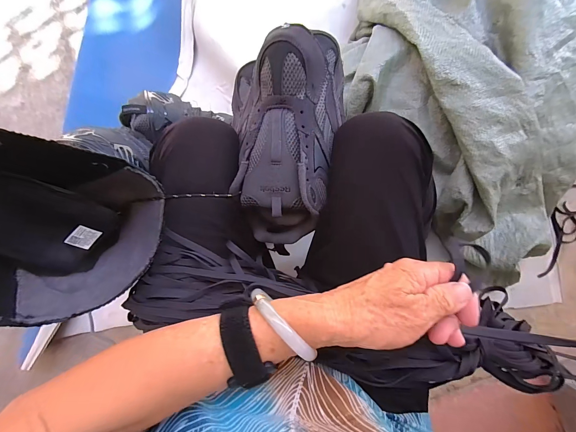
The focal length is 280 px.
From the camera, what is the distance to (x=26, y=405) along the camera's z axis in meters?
0.174

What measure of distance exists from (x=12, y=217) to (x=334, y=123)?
34.1 centimetres

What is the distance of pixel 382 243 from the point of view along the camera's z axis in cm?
29.9

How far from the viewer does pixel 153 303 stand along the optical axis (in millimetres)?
312

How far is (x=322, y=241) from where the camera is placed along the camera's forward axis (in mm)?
346

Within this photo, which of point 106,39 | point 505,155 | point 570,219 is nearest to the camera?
point 505,155

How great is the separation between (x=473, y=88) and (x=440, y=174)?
158 millimetres

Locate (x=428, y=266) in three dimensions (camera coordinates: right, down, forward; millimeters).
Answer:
(108, 38, 217)

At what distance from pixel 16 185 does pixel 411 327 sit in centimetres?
33.8

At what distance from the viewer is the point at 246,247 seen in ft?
1.164

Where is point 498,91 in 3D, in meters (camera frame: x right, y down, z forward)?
(0.360, -0.214, 0.487)

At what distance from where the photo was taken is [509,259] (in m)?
0.563

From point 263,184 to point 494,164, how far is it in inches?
16.98

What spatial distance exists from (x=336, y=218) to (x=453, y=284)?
0.446ft

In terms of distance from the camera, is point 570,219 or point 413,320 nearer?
point 413,320

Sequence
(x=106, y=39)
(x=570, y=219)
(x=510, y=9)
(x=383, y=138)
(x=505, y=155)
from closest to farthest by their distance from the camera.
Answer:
(x=383, y=138) < (x=505, y=155) < (x=510, y=9) < (x=570, y=219) < (x=106, y=39)

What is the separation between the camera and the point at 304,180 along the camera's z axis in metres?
0.307

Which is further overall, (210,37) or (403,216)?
(210,37)

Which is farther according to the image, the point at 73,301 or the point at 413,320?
the point at 73,301

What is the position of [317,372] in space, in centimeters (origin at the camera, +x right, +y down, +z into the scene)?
(3.0, 15.8, 28.7)

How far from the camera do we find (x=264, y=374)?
203mm

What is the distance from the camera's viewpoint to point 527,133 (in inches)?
19.67

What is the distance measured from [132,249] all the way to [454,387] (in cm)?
75.4
